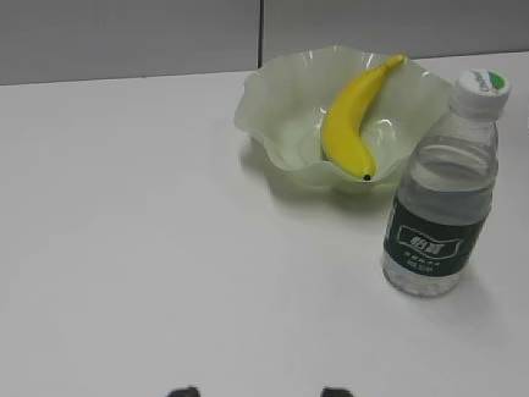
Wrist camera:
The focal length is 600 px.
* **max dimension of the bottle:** 17.0 cm
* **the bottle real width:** 5.9 cm
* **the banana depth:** 52.1 cm
